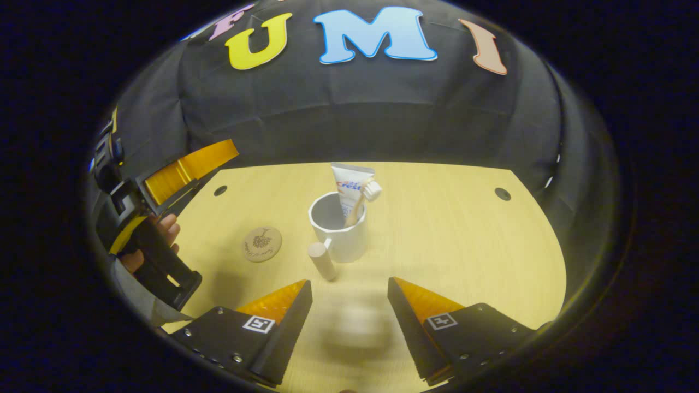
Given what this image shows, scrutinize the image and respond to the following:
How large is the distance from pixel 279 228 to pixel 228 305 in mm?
214

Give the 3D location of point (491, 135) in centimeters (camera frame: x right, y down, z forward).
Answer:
(49.4, -26.3, 42.5)

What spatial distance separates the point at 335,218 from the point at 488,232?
0.311 m

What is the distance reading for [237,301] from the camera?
0.207 m

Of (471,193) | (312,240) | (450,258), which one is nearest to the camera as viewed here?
(450,258)

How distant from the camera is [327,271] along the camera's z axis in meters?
0.205

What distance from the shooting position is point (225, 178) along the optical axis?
536mm

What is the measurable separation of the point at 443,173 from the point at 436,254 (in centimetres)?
29.1

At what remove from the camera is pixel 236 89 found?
465 millimetres

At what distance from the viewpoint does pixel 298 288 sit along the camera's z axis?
4.84 inches

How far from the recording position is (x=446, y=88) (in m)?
0.373

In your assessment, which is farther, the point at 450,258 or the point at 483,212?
the point at 483,212

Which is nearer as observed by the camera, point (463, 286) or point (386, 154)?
point (463, 286)

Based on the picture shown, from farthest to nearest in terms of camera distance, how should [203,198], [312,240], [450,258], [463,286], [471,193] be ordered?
[203,198] → [471,193] → [312,240] → [450,258] → [463,286]

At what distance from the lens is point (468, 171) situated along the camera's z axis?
0.444 metres

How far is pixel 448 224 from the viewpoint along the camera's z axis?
0.311 m

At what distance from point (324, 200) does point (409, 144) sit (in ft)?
1.406

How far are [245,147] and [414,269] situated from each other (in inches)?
32.16

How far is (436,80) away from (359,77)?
24.3cm

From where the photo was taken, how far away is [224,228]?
0.343 metres

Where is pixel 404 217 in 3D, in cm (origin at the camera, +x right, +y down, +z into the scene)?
(10.9, 3.8, 34.1)

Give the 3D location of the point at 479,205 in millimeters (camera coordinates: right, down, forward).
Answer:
(301, 12, 333)

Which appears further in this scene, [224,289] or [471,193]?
[471,193]
